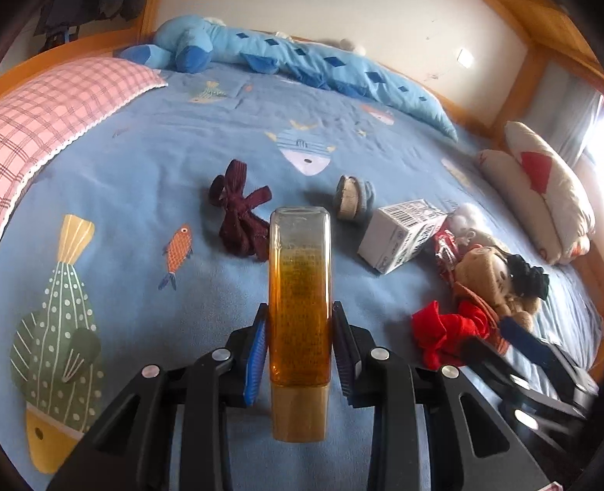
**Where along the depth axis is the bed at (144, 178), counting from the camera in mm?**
Maybe 213 millimeters.

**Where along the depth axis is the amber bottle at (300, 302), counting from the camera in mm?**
Maybe 105 millimeters.

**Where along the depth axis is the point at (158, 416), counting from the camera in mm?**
Maybe 48 millimeters.

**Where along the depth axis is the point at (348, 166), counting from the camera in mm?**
Maybe 352 millimeters.

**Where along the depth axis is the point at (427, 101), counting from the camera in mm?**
Maybe 802 millimeters.

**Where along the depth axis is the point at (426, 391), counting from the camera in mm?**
Maybe 61 millimeters.

